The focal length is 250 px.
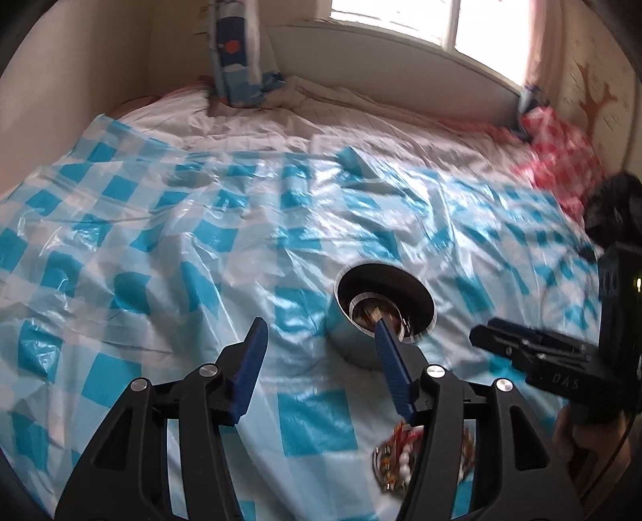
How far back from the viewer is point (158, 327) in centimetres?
20.0

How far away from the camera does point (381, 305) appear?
0.814 ft

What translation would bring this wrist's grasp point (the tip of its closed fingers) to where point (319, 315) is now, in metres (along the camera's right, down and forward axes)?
(0.001, 0.019, 0.111)

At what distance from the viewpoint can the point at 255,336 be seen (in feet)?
0.347

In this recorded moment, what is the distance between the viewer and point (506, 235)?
35.4 cm

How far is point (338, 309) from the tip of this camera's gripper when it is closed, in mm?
71

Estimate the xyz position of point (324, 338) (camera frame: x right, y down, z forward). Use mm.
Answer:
(5, 72, 224)

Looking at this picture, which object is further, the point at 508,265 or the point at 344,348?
the point at 508,265

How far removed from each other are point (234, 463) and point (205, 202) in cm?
36.0

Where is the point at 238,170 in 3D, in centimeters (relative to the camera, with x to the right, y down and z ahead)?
(-16.2, -18.3, 45.6)

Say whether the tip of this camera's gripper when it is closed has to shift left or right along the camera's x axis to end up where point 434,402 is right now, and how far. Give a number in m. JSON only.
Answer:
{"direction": "right", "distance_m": 0.036}

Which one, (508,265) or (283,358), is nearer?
(283,358)

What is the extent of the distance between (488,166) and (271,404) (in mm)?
984

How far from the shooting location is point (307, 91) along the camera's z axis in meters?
0.830

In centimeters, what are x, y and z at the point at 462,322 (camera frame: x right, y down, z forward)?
(16.3, 6.9, 24.3)

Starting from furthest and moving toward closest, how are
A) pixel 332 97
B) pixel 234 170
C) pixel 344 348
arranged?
pixel 332 97 > pixel 234 170 > pixel 344 348

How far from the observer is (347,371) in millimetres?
204

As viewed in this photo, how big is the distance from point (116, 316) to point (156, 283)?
2.44 inches

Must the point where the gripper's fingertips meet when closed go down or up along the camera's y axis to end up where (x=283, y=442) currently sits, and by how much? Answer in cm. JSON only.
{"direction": "down", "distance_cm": 9.6}

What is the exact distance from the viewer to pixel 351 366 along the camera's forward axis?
0.684 ft

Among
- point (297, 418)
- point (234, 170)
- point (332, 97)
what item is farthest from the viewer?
point (332, 97)

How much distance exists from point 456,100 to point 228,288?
129.3cm

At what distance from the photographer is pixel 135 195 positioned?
336mm

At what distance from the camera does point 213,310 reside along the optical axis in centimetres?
20.3

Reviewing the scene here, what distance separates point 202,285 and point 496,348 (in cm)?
26.2

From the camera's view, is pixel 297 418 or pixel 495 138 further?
pixel 495 138

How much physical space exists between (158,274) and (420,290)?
284 millimetres
